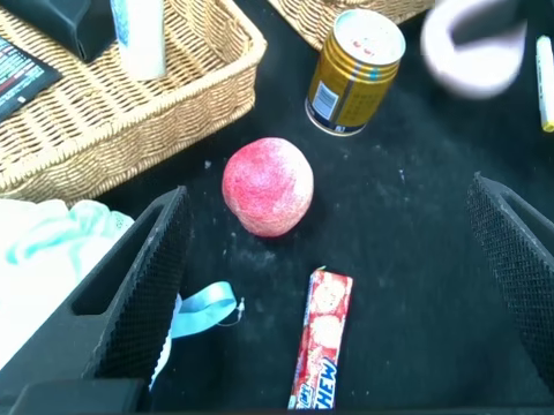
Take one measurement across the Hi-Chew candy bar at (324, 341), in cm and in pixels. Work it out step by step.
Actual size ≈ 2.6 cm
Edges: (302, 338), (339, 344)
Size in the image = √((339 − 302)² + (344 − 338)²) = 37 px
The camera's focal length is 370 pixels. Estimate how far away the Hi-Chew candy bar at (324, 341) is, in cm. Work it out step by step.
Distance = focal length × actual size ÷ size in the image = 370 × 2.6 ÷ 37 = 26.0 cm
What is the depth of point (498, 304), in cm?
31.6
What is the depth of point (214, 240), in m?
0.289
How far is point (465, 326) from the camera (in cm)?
30.2
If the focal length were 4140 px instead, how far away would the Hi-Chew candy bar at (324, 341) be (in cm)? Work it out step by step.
Distance = focal length × actual size ÷ size in the image = 4140 × 2.6 ÷ 37 = 290.9 cm
